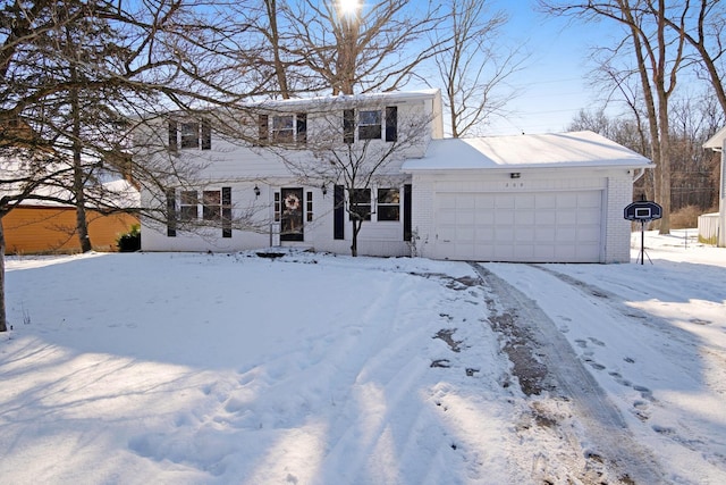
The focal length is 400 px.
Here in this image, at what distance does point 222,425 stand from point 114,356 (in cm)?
183

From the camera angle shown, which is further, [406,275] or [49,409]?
[406,275]

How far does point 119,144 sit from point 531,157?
1039cm

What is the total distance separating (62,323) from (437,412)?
15.2 ft

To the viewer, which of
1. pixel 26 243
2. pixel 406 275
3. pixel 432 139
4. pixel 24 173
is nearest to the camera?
pixel 24 173

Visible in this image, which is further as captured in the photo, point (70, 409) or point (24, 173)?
point (24, 173)

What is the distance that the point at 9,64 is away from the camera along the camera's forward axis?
11.8 feet

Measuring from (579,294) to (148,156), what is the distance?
6.49 m

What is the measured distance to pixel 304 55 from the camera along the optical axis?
161 inches

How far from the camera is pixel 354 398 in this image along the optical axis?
3008 mm

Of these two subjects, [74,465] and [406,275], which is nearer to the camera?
[74,465]

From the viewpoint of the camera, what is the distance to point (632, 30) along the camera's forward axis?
1994cm

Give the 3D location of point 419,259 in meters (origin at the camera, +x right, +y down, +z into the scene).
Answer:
(1.49, 0.45, 10.68)

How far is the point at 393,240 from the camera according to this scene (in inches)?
500

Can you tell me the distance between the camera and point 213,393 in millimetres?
2979

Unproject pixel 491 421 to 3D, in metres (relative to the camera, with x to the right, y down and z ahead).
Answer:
(0.85, 1.18, 2.65)

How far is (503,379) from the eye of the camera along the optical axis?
3.34 m

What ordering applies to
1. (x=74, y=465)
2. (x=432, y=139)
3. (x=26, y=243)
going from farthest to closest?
(x=26, y=243), (x=432, y=139), (x=74, y=465)

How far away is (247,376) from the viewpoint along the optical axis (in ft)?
10.8

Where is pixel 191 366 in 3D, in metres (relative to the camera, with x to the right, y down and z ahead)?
(-1.49, 1.07, 3.50)

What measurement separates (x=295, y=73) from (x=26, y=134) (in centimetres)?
261

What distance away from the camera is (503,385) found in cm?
323

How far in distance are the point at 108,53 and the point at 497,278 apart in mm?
7130
